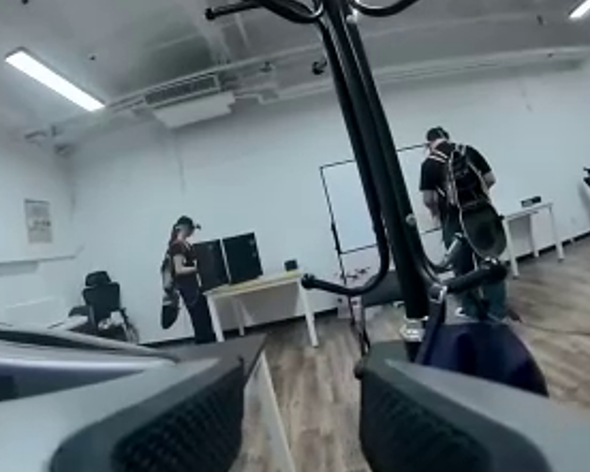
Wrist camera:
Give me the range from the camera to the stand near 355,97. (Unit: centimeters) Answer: Roughly 33.7 centimeters from the viewpoint.
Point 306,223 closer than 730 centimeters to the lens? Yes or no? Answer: Yes.
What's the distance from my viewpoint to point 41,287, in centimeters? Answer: The depth is 344.8 centimeters.
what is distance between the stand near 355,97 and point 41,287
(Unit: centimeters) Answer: They're about 458.2 centimeters apart.
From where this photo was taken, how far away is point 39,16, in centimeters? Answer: Point 39,16 sits about 203.6 centimeters away.
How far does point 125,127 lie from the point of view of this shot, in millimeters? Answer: Point 125,127 sits about 4056 millimeters away.
